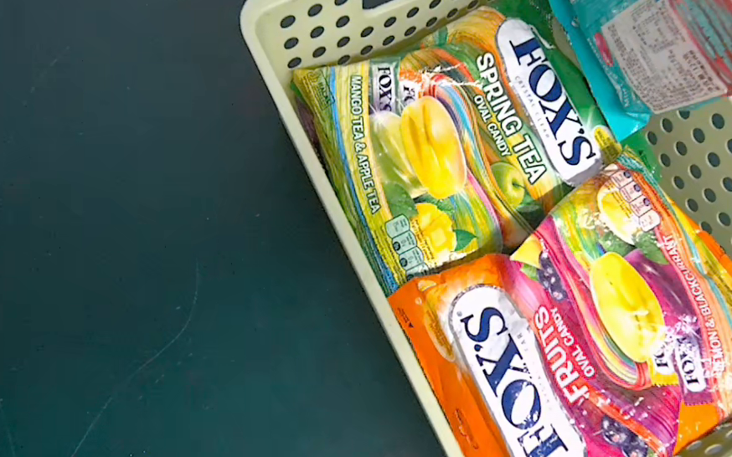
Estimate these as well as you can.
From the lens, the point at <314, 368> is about 12.0 inches away.
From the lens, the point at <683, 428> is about 9.8 inches away.
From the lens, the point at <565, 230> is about 10.7 inches away.
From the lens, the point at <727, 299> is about 10.6 inches away.
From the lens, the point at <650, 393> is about 10.0 inches away.
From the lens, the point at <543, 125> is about 11.9 inches away.
